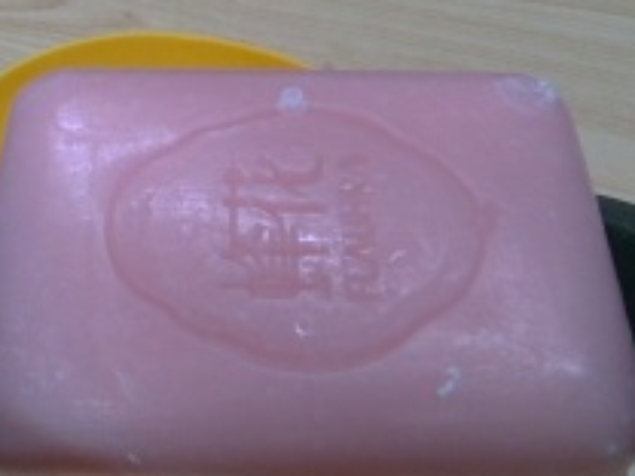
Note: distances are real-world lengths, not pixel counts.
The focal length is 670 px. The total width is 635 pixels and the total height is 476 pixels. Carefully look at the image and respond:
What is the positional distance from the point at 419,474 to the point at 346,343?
0.050ft

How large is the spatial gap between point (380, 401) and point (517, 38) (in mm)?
205

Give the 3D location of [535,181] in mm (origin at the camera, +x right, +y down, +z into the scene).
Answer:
(26, -7, 83)

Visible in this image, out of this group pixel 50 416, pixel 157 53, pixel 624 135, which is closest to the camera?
pixel 50 416

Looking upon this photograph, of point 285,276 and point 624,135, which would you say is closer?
point 285,276

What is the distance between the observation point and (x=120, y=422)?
0.066 m

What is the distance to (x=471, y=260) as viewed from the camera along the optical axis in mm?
77

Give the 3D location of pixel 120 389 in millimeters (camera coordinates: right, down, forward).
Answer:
(-20, 16, 67)

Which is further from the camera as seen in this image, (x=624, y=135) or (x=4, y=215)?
(x=624, y=135)

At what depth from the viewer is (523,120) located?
0.087 m

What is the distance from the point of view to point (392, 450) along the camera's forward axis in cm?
7.0

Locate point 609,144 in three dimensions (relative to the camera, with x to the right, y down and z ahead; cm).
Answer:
(9.1, -3.0, 22.2)

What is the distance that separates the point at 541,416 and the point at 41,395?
51mm

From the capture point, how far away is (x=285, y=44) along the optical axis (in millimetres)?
244

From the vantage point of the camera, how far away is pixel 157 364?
69 millimetres

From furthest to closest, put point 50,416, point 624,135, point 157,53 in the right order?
point 624,135
point 157,53
point 50,416

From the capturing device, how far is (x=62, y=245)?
73 mm

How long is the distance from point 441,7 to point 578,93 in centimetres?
5.8

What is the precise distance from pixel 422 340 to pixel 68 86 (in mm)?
53

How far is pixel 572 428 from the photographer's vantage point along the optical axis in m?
0.072

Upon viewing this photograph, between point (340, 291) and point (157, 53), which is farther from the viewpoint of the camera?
point (157, 53)

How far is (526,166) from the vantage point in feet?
0.274
